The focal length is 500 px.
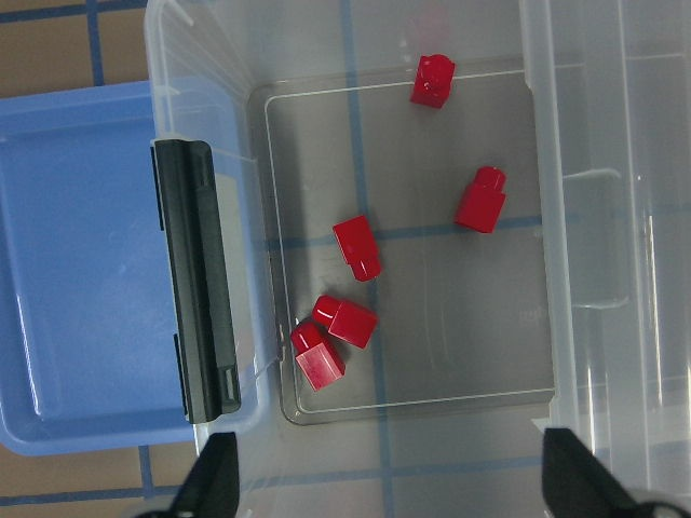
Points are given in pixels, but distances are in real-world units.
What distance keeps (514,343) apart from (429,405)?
101 millimetres

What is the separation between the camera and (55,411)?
49.2 cm

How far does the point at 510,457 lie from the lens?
1.605ft

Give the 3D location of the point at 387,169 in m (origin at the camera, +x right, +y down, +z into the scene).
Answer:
(0.036, -0.086, 0.472)

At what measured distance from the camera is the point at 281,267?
48.0 centimetres

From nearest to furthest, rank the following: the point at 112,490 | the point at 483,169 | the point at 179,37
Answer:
1. the point at 179,37
2. the point at 483,169
3. the point at 112,490

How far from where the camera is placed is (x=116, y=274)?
0.482m

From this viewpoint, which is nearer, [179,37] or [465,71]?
[179,37]

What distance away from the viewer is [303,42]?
16.02 inches

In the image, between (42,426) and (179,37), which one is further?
(42,426)

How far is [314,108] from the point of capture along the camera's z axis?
46.9 cm

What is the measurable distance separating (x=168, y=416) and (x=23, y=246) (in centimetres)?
21.5

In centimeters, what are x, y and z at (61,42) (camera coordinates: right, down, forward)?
(-27.1, -20.6, 47.0)

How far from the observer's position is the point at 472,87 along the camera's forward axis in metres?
0.464

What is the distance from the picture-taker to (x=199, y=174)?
0.312 m

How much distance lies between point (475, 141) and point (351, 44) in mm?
144

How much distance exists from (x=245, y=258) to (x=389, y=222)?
14.3cm

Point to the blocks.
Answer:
(356, 246)
